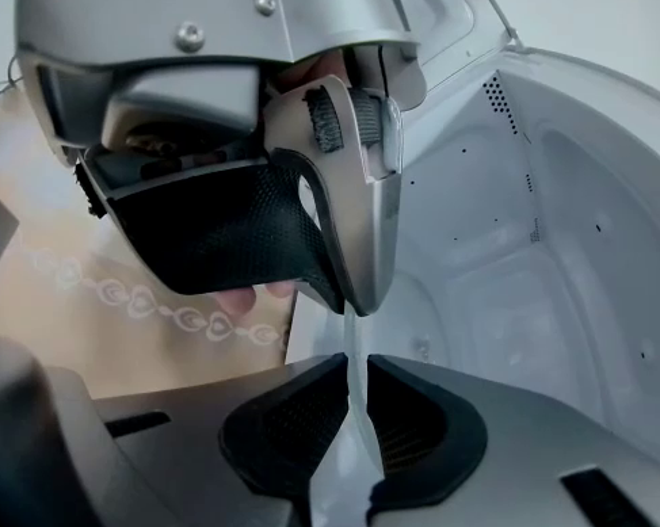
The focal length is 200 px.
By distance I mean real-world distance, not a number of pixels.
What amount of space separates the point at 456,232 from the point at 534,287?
0.146m

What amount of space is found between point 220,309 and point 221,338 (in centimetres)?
1.8

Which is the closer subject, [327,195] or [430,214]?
[327,195]

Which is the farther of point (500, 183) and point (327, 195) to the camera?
point (500, 183)

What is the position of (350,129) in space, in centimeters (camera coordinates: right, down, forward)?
(0.7, -5.5, 7.5)

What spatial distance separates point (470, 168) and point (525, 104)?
0.304 feet

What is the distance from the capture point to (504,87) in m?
0.090

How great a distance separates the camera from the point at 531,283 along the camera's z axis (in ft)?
0.703

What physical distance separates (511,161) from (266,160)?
0.224 metres

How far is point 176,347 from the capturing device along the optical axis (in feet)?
0.335

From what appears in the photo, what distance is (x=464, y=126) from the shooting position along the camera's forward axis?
0.433ft

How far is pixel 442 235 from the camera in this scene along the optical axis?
0.886 feet

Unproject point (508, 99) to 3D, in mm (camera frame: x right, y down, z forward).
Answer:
(138, -131, 97)

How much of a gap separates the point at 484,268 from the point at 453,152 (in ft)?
0.704

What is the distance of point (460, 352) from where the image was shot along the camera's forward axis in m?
0.258

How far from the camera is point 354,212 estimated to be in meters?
0.092

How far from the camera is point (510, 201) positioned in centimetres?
18.6

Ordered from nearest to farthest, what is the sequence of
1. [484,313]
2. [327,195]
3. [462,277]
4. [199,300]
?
1. [327,195]
2. [199,300]
3. [484,313]
4. [462,277]

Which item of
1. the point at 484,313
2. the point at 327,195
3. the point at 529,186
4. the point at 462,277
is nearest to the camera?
the point at 327,195

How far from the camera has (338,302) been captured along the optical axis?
0.373ft

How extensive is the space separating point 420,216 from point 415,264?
6.6 cm

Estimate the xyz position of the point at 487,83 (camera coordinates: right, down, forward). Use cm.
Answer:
(11.5, -13.7, 9.5)

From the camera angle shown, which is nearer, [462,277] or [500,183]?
[500,183]
